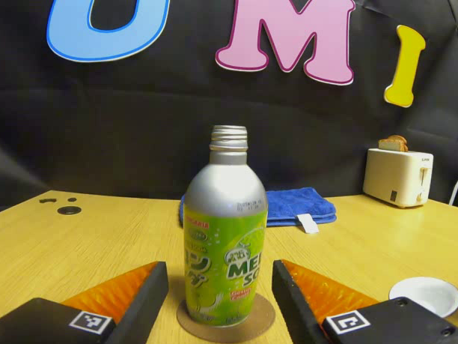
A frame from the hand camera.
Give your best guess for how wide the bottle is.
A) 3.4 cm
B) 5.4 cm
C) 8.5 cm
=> B
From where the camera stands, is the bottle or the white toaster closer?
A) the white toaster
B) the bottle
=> B
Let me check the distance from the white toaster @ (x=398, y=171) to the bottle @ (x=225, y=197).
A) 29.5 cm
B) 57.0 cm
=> B
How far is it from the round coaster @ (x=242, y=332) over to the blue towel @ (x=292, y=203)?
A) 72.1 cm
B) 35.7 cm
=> B
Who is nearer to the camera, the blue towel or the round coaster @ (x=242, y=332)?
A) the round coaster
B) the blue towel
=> A
